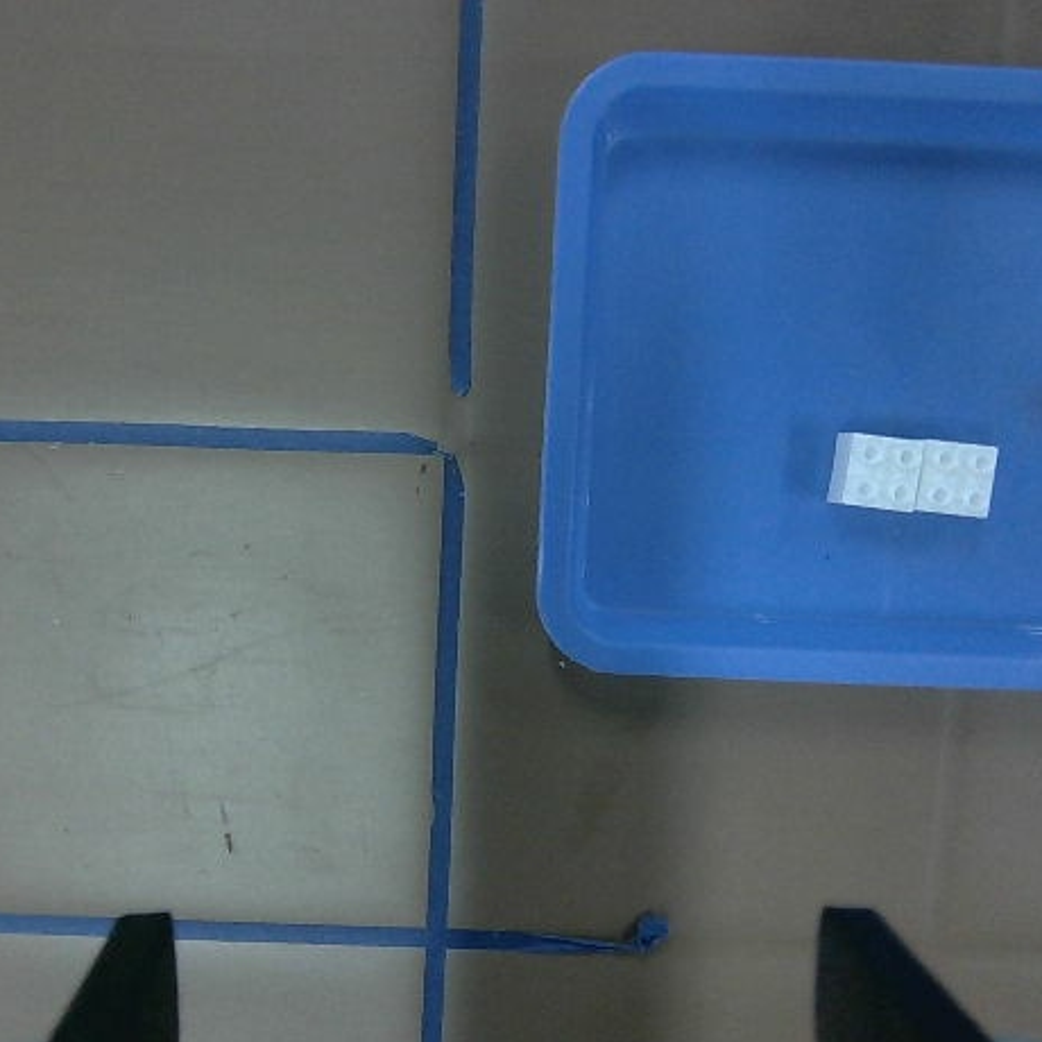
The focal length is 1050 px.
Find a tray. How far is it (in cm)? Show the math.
Position in the image: (596, 635)
Endpoints: (835, 684), (860, 63)
Apparent size = sqrt((860 - 835)**2 + (684 - 63)**2) = 622 px
Real size ~ 26.5 cm
Depth = focal length * real size / apparent size = 1050 * 26.5 / 622 = 44.7 cm
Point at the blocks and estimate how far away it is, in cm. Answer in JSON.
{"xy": [914, 474], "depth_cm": 46.5}
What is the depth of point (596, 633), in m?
0.470
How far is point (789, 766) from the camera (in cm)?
50.0
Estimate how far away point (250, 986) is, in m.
0.514
